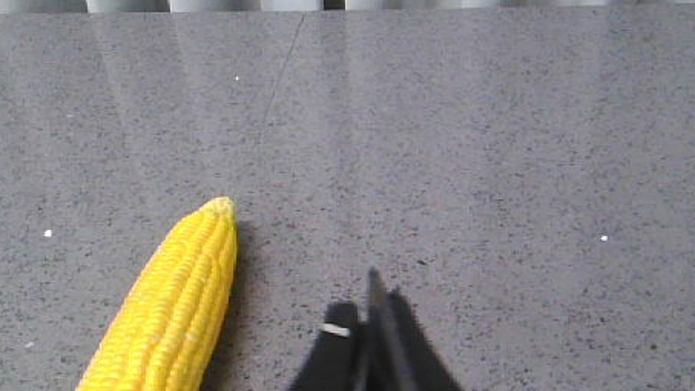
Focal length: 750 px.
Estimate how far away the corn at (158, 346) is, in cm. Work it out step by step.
True size ≈ 4.4 cm
Edge pixels: (111, 327), (205, 366)
Apparent size = √((205 - 111)² + (366 - 327)²) = 102 px
Distance from the camera = focal length · true size / apparent size = 750 · 4.4 / 102 = 32.4 cm
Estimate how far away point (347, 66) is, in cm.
63.7
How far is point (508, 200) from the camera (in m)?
0.472
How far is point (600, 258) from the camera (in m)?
0.423
